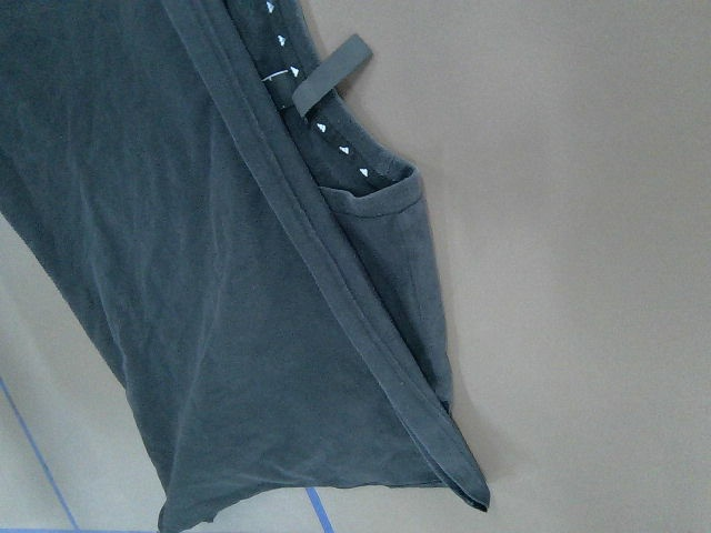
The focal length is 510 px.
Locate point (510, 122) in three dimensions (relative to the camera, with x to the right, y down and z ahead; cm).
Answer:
(8.1, -7.5, 27.1)

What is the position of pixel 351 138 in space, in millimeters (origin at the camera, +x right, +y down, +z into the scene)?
(-3, -75, 306)

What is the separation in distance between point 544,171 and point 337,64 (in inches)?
5.18

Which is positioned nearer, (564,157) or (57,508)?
(564,157)

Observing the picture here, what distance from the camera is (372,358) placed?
340mm

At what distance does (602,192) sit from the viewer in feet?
0.860

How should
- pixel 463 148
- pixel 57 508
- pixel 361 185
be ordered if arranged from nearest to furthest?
pixel 463 148, pixel 361 185, pixel 57 508

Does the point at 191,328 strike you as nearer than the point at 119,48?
No

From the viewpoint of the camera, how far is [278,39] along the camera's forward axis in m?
0.306

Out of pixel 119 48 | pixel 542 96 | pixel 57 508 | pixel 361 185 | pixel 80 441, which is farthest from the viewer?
pixel 57 508

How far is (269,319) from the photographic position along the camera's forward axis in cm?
36.8

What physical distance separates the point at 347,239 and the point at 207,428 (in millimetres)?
213

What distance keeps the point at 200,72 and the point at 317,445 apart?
0.274 m

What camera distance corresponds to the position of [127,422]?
48.9 cm

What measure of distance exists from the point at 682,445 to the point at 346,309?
0.678 ft

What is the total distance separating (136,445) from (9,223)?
0.784ft

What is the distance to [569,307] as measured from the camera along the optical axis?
285 millimetres

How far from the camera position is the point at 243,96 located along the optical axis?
0.321 m

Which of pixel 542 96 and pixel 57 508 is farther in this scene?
pixel 57 508

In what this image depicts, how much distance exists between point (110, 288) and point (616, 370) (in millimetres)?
387

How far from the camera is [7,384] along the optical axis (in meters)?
0.562

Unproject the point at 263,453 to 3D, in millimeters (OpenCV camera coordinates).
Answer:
(-73, 149, 405)

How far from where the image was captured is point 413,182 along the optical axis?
0.293 metres
